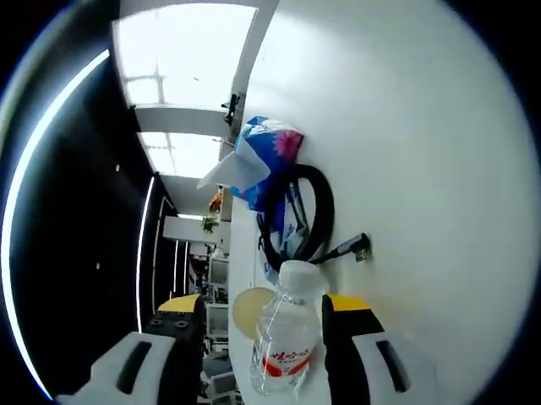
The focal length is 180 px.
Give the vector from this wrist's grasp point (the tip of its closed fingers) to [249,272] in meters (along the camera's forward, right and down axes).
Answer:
(0.346, -0.049, 0.109)

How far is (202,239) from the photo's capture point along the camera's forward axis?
17.012 feet

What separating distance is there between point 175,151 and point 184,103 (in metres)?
1.55

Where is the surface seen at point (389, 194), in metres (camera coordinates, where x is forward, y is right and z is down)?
(0.099, 0.081, -0.013)

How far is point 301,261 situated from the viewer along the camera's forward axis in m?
0.15

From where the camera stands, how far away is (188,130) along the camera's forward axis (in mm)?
3115

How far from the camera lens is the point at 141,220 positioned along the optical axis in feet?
12.31

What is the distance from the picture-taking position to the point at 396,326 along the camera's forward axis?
7.4 centimetres

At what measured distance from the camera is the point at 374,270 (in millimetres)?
104

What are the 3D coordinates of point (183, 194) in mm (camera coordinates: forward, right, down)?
(5362, -2762, -639)

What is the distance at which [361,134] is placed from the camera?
0.12m

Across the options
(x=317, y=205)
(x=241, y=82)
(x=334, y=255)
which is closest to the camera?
(x=334, y=255)

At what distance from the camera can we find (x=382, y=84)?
93mm

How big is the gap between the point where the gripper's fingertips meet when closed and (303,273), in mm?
39

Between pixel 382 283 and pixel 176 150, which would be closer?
pixel 382 283

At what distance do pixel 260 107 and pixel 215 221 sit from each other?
11.365 ft

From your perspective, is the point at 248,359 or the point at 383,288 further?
the point at 248,359

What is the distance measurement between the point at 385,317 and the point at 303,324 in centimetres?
7.9

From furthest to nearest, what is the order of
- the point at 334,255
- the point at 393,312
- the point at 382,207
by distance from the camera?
1. the point at 334,255
2. the point at 382,207
3. the point at 393,312

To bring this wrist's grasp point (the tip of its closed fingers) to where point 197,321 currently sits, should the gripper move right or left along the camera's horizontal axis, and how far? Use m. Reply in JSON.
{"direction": "left", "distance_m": 0.037}

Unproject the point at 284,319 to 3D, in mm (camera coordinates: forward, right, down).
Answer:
(139, 14, 93)

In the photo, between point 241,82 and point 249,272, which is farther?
point 241,82

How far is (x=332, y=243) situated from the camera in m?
0.16

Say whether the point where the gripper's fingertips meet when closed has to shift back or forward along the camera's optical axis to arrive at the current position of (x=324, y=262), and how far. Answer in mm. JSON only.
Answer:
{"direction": "forward", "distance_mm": 39}

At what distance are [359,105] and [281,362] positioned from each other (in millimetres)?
246

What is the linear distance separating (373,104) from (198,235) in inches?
221.85

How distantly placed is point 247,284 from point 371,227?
44.8 centimetres
